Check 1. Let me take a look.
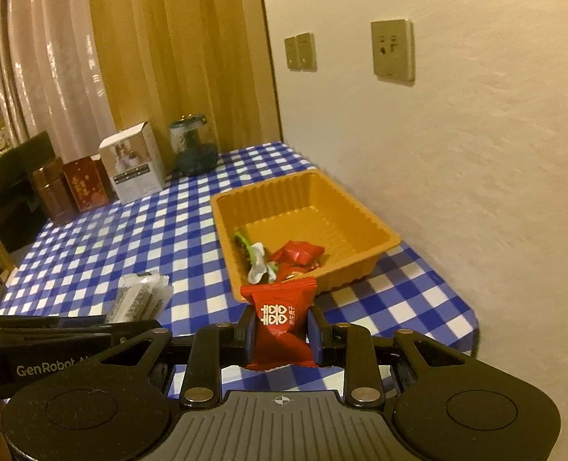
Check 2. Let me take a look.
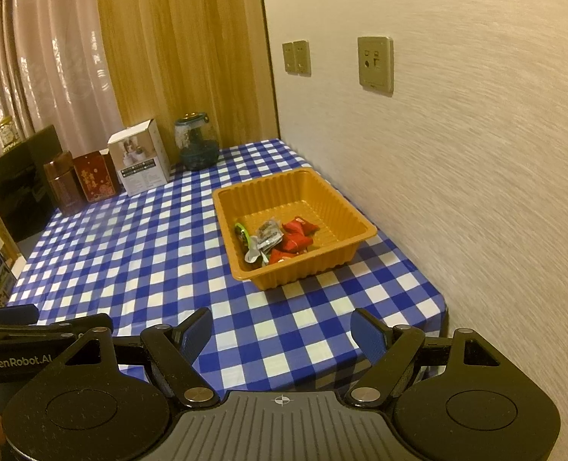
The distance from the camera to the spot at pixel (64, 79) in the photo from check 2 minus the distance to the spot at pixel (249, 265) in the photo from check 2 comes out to 27.7 inches.
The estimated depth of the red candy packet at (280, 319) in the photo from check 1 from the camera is 5.1 inches.
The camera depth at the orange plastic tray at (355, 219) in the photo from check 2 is 17.2 inches.
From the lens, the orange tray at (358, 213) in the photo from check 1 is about 16.0 inches away.
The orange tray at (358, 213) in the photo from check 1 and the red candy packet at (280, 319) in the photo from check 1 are 12.0 inches apart.
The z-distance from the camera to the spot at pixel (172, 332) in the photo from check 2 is 3.6 inches.
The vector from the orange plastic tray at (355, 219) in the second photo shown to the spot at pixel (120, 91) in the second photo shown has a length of 30.9 inches.
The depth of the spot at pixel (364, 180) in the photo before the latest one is 19.9 inches.
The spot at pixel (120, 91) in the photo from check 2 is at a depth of 27.5 inches.
